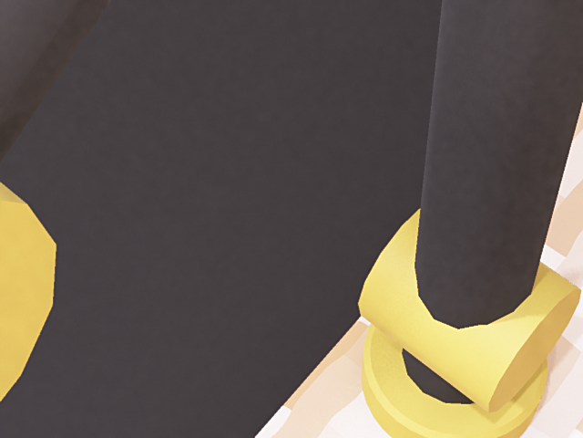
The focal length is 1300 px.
- Quick one: depth of the spot at (x=554, y=31)? (in cm) Leave out the unit.
= 51.0
- Does the spot at (x=361, y=332) appear deeper in the image than the spot at (x=423, y=312)? True or false?
= true
- Which one is less deep in the scene, the spot at (x=350, y=287) or the spot at (x=532, y=87)?
= spot at (x=532, y=87)
- Camera-to-spot at (x=203, y=256) range? (in cm) Leave out the unit.
= 184.2
